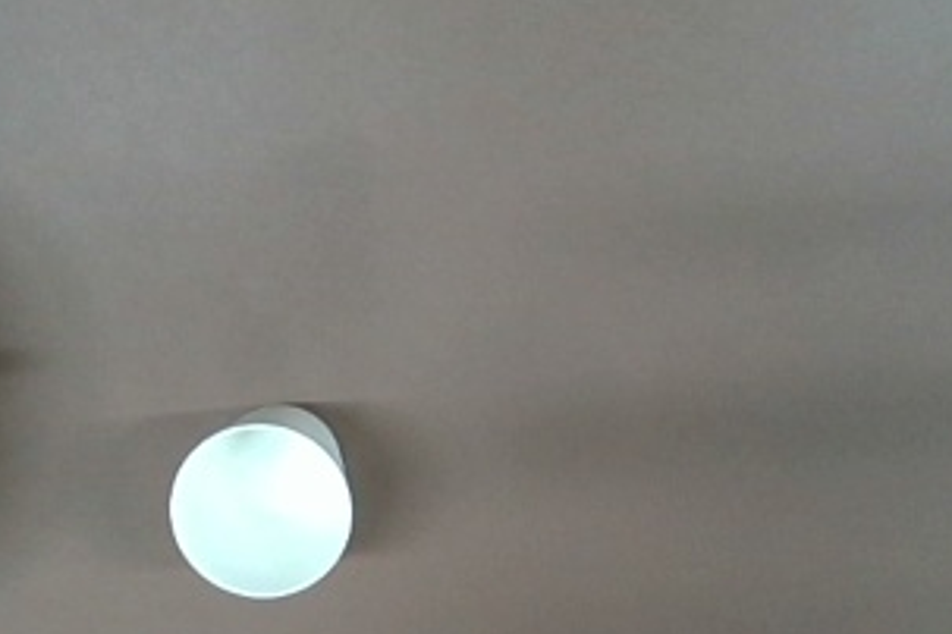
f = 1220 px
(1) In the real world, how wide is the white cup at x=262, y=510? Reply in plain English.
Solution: The white cup at x=262, y=510 is approximately 7.7cm in width.
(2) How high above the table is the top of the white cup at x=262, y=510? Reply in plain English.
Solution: Measured up from the table, the highest point of the white cup at x=262, y=510 is at 8.6cm.
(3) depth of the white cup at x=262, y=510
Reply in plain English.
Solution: From the lens, the white cup at x=262, y=510 is about 51.5cm away.
